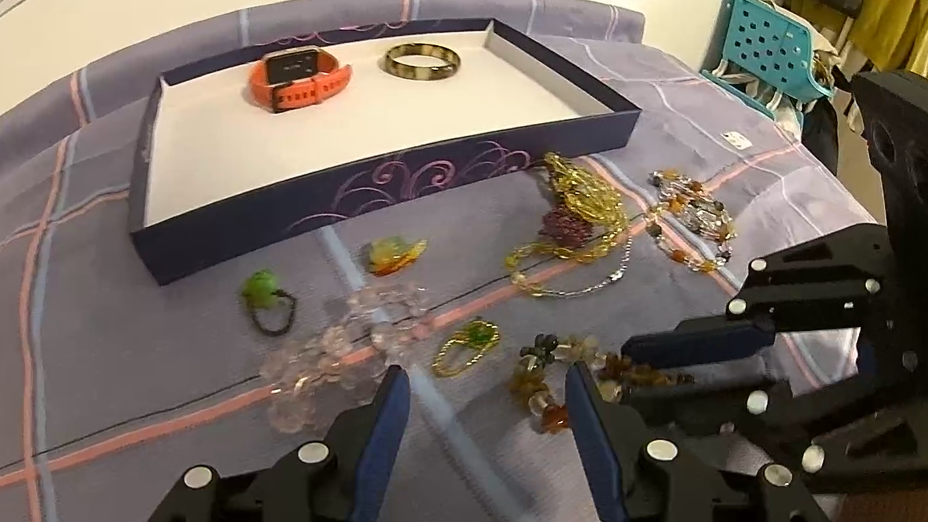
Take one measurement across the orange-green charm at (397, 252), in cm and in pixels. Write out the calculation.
True size ~ 2.6 cm
Edges: (366, 261), (425, 246)
Apparent size = sqrt((425 - 366)**2 + (261 - 246)**2) = 61 px
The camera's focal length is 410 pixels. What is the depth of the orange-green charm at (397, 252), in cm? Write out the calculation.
Depth = focal length * true size / apparent size = 410 * 2.6 / 61 = 17.5 cm
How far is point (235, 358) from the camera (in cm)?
12.6
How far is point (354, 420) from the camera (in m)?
0.088
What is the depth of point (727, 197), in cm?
25.4
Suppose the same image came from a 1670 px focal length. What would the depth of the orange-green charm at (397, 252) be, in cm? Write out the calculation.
Depth = focal length * true size / apparent size = 1670 * 2.6 / 61 = 71.2 cm
